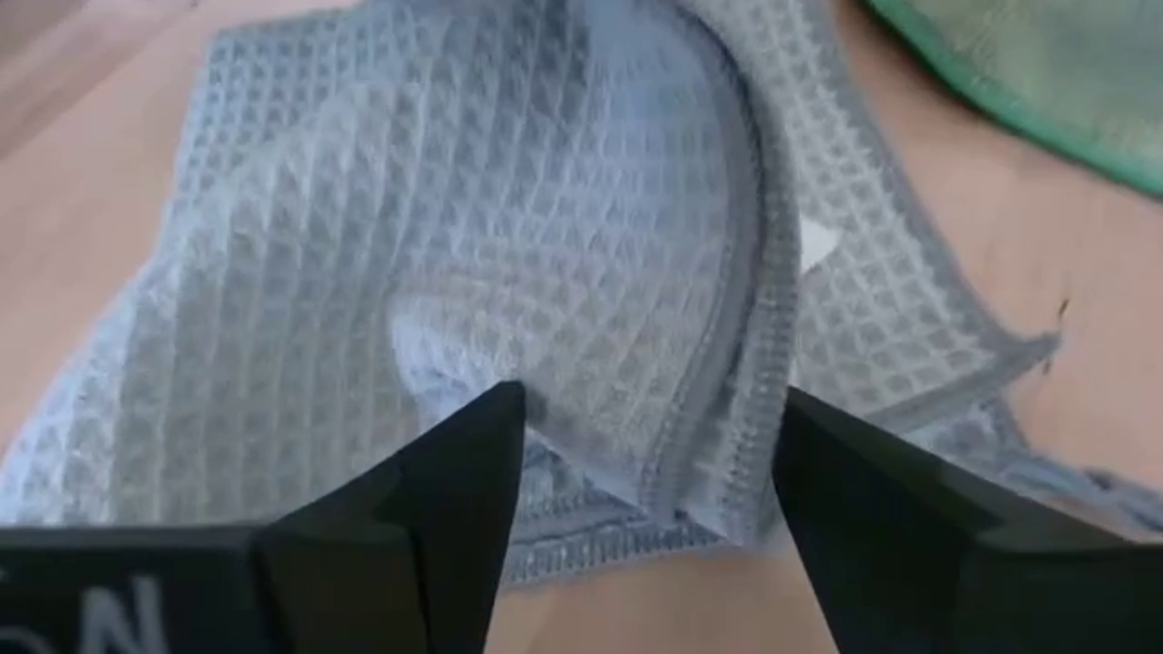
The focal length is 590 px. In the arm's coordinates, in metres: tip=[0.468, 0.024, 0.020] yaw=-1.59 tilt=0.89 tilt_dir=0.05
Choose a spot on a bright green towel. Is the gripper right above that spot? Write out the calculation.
Bright green towel: pixel (1051, 62)
Where the gripper would land: (642, 426)
Offset right in the picture ~ 0.112 m
Offset up in the picture ~ 0.101 m
Picture right, in the arm's axes = (cos(yaw), sin(yaw)) = (cos(-1.59), sin(-1.59)) = (-0.019, -1.000)
Picture up, in the arm's axes = (-sin(yaw), cos(yaw)) = (1.000, -0.019)
Move = offset right * picture right + offset up * picture up = 0.112 * (-0.019, -1.000) + 0.101 * (1.000, -0.019) = (0.099, -0.114) m
Goal = tip + move = (0.468, 0.024) + (0.099, -0.114) = (0.567, -0.090) m
Distance to move = sqrt(0.099**2 + (-0.114)**2) = 0.151 m
Lined up (within 0.02 m)? 0.151 >= 0.02, so no
